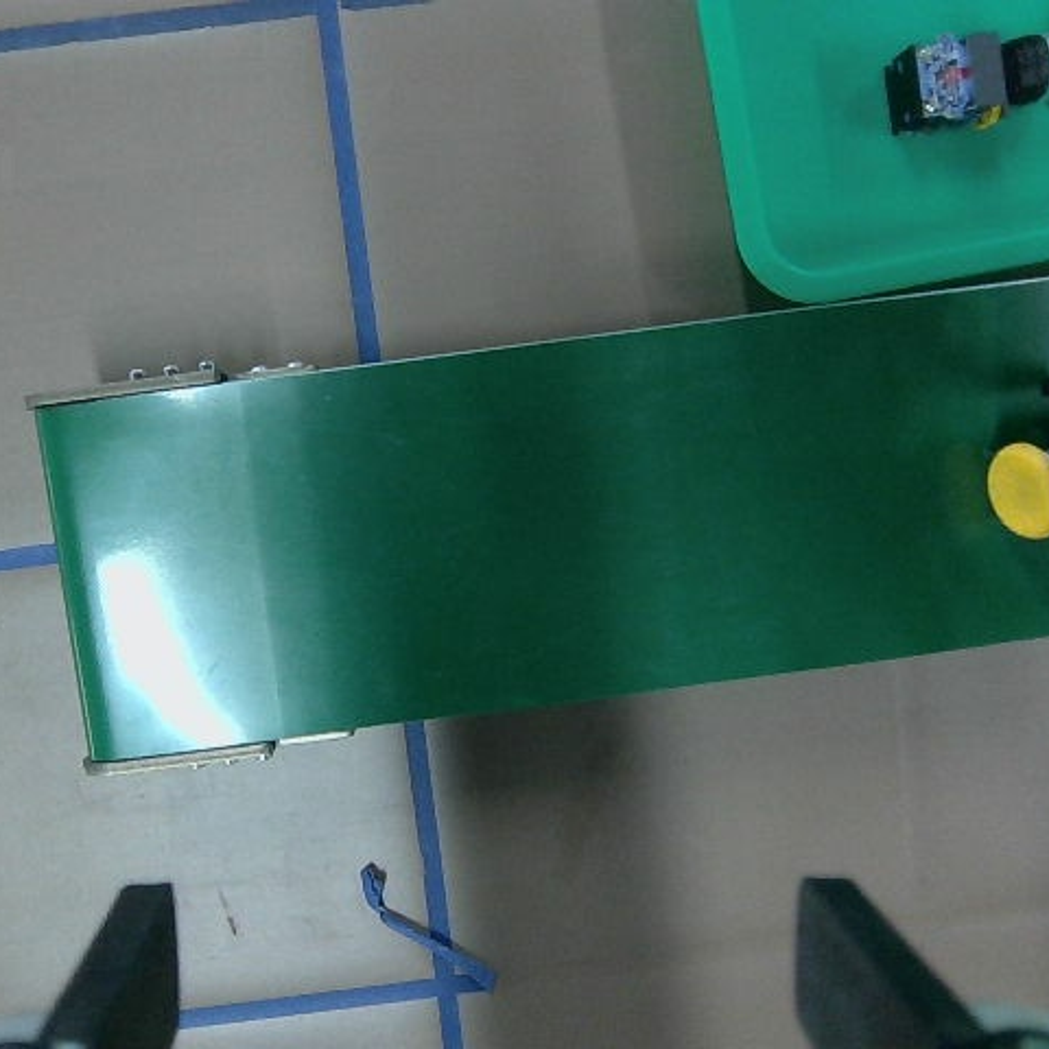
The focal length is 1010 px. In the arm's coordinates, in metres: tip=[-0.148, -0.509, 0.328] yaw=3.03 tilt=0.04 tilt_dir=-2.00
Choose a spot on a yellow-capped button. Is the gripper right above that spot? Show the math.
Yellow-capped button: pixel (1030, 497)
Going straight down, the gripper lands at: (435, 625)
Offset right in the image ≈ 0.231 m
Offset up in the image ≈ 0.051 m
Image right, in the arm's axes = (cos(yaw), sin(yaw)) = (cos(3.03), sin(3.03)) = (-0.994, 0.111)
Image up, in the arm's axes = (-sin(yaw), cos(yaw)) = (-0.111, -0.994)
Move = offset right × image right + offset up × image up = 0.231 × (-0.994, 0.111) + 0.051 × (-0.111, -0.994) = (-0.235, -0.025) m
Target = tip + move = (-0.148, -0.509) + (-0.235, -0.025) = (-0.383, -0.534) m
Distance to move = √((-0.235)² + (-0.025)²) = 0.236 m
Lined up (within 0.02 m)? 0.236 ≥ 0.02, so no
